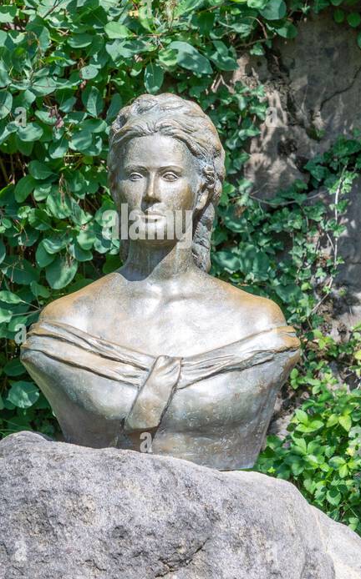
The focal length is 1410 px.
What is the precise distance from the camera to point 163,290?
4118 mm

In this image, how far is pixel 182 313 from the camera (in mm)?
4058

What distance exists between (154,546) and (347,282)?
2739 mm

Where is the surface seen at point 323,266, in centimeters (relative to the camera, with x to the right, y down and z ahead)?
(60, -10, 590)

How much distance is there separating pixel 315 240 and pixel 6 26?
5.12 feet

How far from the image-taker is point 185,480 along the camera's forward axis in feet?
11.2

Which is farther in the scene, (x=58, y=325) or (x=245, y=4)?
(x=245, y=4)

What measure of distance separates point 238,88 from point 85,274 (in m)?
1.01

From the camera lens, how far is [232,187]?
5.90 metres

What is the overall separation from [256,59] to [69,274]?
1.31m

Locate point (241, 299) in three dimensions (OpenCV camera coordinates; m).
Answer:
(0.18, 0.03, 4.13)

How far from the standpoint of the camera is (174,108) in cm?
420

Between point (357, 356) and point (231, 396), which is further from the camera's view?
point (357, 356)

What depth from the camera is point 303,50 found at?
607 cm

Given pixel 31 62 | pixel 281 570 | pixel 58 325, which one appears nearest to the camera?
pixel 281 570

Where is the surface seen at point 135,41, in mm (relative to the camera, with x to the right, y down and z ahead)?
(-175, -976, 5509)

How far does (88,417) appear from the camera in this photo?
393cm

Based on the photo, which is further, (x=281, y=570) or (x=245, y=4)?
(x=245, y=4)

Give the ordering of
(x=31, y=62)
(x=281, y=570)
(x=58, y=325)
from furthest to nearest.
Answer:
1. (x=31, y=62)
2. (x=58, y=325)
3. (x=281, y=570)

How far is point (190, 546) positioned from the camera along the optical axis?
3376 millimetres

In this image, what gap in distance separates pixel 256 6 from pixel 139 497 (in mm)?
2935

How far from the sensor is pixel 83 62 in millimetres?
5595

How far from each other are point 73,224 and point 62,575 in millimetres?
2387
